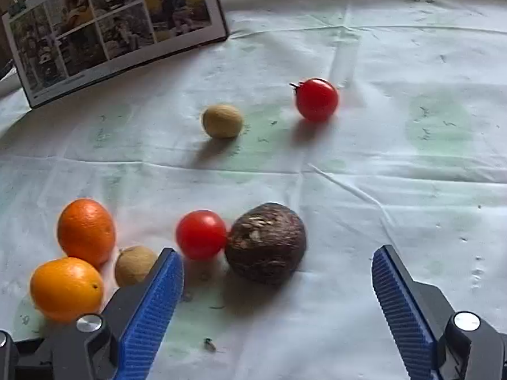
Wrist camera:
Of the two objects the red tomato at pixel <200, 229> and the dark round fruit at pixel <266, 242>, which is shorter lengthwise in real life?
The red tomato

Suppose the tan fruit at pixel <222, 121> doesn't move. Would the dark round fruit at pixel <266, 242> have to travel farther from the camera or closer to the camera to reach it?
Farther

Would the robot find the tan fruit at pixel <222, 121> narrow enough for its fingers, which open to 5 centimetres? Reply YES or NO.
YES

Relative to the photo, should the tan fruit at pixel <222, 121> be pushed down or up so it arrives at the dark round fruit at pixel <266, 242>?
Down

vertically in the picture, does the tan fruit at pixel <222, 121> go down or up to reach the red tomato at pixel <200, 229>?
Down

